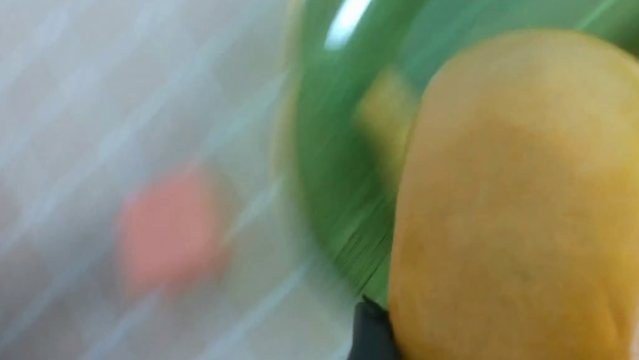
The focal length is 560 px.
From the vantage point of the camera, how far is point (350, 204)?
27.7cm

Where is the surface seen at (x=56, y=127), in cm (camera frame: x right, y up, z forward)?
(-15.2, 3.1, 32.7)

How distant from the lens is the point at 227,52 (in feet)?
1.033

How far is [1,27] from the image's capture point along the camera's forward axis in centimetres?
35.8

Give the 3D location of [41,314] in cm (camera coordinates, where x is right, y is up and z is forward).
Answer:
(-14.4, -7.0, 28.7)

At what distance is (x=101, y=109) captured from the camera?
1.064ft

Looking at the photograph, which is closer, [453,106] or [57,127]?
[453,106]

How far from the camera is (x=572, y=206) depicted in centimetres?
8.3

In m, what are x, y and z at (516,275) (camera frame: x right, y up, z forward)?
(0.030, -0.014, 0.085)

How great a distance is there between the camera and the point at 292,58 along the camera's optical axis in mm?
292

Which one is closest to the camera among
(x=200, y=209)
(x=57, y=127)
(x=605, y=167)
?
(x=605, y=167)

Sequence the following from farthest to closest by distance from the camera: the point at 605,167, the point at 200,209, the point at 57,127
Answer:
the point at 57,127 > the point at 200,209 > the point at 605,167

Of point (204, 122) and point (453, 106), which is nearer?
point (453, 106)

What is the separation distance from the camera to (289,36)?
31.0 cm

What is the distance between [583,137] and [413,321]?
1.57 inches

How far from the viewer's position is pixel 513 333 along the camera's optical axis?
84mm

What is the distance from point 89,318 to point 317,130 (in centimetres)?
15.0

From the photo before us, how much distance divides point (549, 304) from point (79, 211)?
278 millimetres

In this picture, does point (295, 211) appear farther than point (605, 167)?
Yes

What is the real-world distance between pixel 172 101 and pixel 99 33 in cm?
7.2

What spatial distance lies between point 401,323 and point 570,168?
0.125 feet

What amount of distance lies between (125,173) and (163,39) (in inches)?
3.25

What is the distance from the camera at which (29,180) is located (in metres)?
0.318
